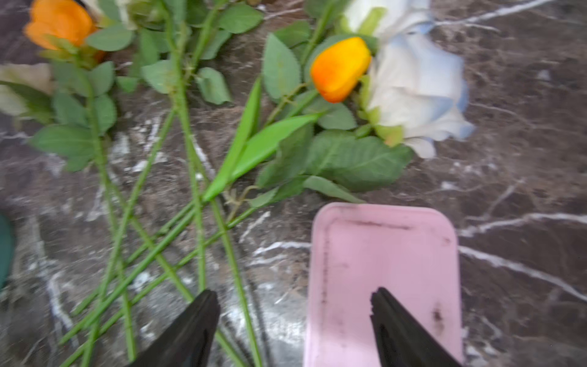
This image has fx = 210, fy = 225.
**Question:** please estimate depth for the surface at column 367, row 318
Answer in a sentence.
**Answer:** The surface at column 367, row 318 is at a depth of 0.131 m.

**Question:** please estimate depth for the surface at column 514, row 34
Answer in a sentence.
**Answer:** The surface at column 514, row 34 is at a depth of 0.166 m.

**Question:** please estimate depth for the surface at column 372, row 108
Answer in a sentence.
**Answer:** The surface at column 372, row 108 is at a depth of 0.145 m.

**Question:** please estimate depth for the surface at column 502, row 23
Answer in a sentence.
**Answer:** The surface at column 502, row 23 is at a depth of 0.170 m.

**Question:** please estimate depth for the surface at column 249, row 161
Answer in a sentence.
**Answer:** The surface at column 249, row 161 is at a depth of 0.172 m.

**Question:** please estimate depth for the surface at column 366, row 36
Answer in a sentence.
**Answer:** The surface at column 366, row 36 is at a depth of 0.159 m.

